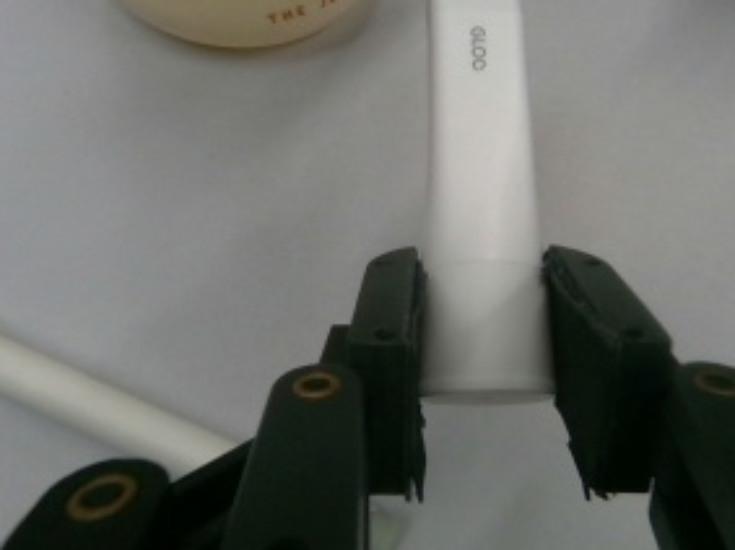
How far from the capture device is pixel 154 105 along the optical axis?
18.8 cm

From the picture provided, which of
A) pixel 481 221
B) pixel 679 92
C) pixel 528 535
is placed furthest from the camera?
pixel 679 92

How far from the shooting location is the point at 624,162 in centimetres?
18.5

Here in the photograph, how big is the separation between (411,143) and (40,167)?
0.12 metres

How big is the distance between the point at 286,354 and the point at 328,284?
0.02 metres

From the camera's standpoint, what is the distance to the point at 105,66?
0.19 metres

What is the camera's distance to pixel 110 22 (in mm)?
199

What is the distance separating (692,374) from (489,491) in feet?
0.32

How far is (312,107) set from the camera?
18.9 centimetres

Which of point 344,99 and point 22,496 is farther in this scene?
point 344,99

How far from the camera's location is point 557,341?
8.0 centimetres

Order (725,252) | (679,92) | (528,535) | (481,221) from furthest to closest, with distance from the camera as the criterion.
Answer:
(679,92), (725,252), (528,535), (481,221)

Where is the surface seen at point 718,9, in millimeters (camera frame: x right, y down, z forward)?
(142, -108, 211)

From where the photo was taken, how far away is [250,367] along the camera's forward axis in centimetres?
16.0

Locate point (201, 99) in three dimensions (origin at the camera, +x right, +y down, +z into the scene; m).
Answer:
(-0.054, -0.058, 0.189)

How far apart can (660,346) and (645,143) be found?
15.3cm

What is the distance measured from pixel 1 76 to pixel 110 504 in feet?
0.60

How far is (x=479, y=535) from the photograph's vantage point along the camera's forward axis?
0.15 metres

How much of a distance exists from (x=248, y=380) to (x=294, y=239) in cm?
4.3

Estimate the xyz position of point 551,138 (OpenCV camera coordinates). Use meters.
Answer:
(0.064, -0.047, 0.187)

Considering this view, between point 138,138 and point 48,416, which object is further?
point 138,138

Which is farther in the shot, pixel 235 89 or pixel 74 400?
pixel 235 89

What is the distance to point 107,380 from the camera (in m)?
0.16
